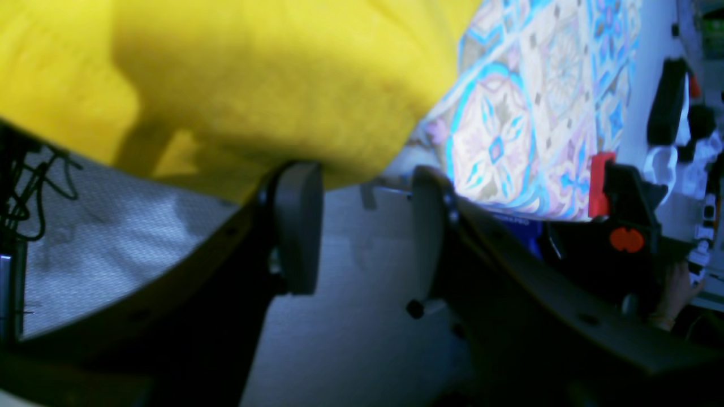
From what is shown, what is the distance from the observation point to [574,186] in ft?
0.812

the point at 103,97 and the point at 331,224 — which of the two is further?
the point at 331,224

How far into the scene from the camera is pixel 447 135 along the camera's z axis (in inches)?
5.78

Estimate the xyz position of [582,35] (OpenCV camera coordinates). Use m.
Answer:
(0.156, -0.120, 0.218)

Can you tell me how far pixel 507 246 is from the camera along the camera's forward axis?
0.242ft

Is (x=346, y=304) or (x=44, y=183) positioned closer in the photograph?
(x=44, y=183)

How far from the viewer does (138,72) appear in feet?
0.240

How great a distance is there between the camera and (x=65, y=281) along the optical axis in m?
0.659

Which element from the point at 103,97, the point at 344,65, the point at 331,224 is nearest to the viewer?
the point at 103,97

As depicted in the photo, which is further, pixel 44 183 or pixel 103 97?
pixel 44 183

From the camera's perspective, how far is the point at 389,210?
1.173 m

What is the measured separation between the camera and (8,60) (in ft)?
0.204

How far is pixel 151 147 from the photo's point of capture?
0.084m

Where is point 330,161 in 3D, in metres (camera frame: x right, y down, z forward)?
(-0.012, -0.016, 0.113)

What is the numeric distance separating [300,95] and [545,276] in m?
0.083

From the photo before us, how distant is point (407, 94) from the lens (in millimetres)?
123

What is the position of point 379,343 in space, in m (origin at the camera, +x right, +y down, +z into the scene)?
(0.066, 0.555, 1.233)

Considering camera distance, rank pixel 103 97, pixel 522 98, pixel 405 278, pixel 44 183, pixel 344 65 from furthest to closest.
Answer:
pixel 405 278 > pixel 44 183 > pixel 522 98 > pixel 344 65 > pixel 103 97

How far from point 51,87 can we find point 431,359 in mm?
1627

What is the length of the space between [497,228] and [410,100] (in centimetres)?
6.7

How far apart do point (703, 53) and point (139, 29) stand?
0.739 meters

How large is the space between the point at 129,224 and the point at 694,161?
109.5 cm
